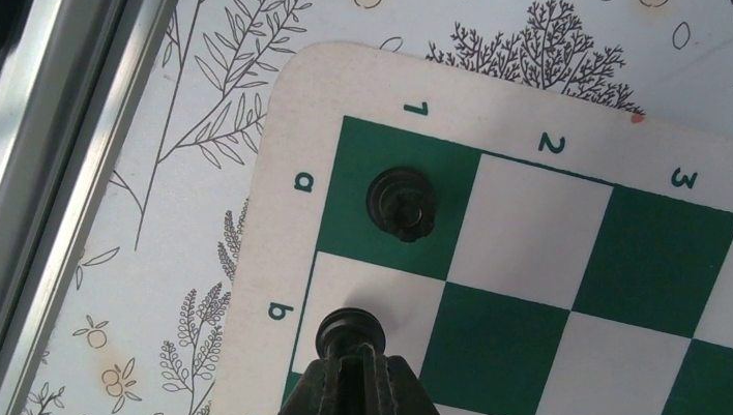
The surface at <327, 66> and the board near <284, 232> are 4.5 cm apart.
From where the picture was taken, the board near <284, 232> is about 12.2 cm away.
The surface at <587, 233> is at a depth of 12.4 cm.
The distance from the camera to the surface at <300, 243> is 12.2 cm.
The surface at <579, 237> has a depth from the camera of 12.4 cm.
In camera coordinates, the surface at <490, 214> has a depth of 12.2 cm.
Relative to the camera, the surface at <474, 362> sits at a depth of 12.9 cm.
